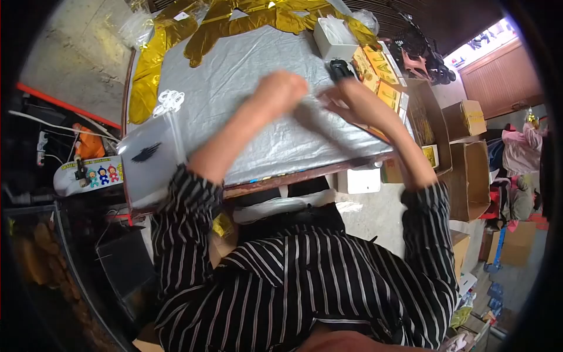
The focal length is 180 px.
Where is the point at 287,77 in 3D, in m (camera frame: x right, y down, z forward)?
(0.017, -0.163, 0.271)

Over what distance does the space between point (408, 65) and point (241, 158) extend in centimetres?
138.9

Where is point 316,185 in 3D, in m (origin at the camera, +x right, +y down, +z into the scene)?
(0.135, 0.036, 0.629)

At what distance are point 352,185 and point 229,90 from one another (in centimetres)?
82.5

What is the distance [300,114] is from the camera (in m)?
0.43

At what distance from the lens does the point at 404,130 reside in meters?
0.24

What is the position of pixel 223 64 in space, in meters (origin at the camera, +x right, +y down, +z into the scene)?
(-0.155, -0.317, 0.430)

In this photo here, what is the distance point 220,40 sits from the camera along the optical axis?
43.0 centimetres

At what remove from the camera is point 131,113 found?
0.40 metres

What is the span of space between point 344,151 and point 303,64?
269 millimetres

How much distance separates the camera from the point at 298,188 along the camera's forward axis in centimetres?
64.6

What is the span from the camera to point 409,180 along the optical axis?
0.28 metres

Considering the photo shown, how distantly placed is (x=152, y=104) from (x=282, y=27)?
0.46 metres

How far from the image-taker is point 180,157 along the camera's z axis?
393 mm

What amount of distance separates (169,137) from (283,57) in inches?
14.83

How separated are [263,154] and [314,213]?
21.3 centimetres

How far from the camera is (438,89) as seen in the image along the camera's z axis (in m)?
1.03

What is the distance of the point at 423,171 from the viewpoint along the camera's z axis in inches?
9.75
